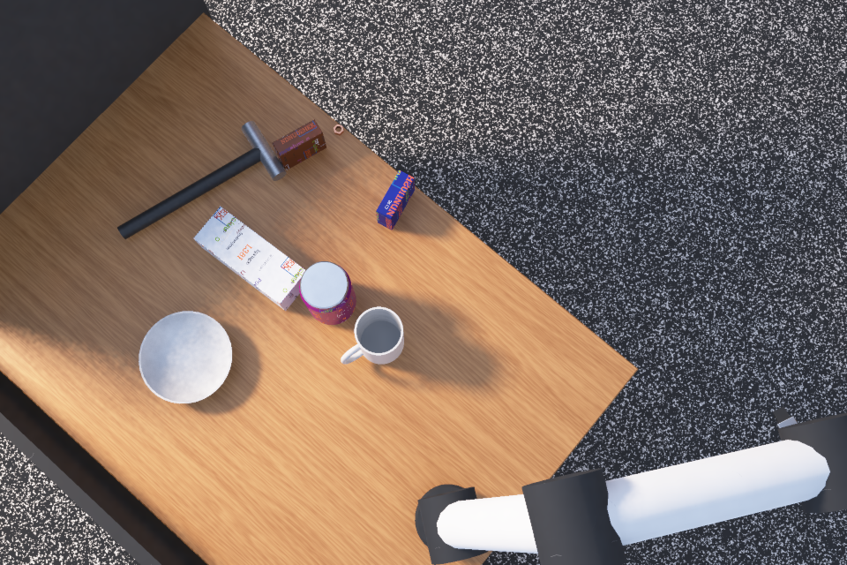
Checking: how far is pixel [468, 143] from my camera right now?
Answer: Estimated at 2.41 meters.
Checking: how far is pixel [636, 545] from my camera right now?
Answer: Estimated at 2.19 meters.
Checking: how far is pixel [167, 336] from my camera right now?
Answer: Estimated at 1.44 meters.
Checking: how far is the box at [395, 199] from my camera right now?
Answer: Estimated at 1.44 meters.
